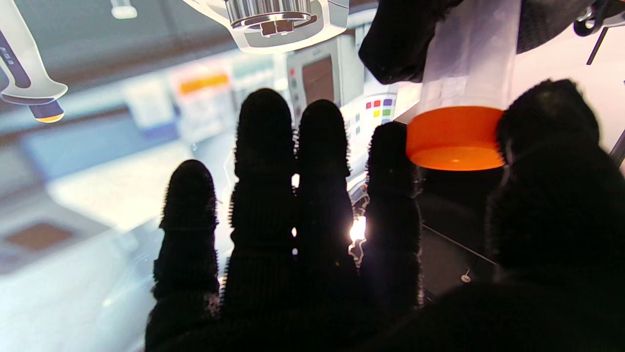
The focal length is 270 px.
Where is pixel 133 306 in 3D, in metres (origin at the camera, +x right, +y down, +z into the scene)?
(-0.437, 0.319, 0.652)

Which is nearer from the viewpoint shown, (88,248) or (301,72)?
(88,248)

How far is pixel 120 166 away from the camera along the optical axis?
1.764 ft

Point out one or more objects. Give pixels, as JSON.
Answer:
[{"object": "orange cap", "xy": [454, 139]}]

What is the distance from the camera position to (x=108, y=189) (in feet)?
1.75

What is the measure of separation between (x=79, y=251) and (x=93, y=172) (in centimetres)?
16.8

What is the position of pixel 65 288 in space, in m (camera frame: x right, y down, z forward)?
(-0.499, 0.227, 0.534)

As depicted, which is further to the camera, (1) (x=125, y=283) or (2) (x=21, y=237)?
(1) (x=125, y=283)

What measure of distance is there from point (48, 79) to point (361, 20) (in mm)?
956

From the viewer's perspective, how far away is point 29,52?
0.40 metres

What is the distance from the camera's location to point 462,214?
10.655 ft

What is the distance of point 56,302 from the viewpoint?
531 millimetres

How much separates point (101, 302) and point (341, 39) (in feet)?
3.39

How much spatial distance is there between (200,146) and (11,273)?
406 mm

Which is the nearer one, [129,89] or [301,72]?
[129,89]

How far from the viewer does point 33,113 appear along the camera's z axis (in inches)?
16.71

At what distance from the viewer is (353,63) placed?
106.4 cm

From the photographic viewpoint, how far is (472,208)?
323.1cm
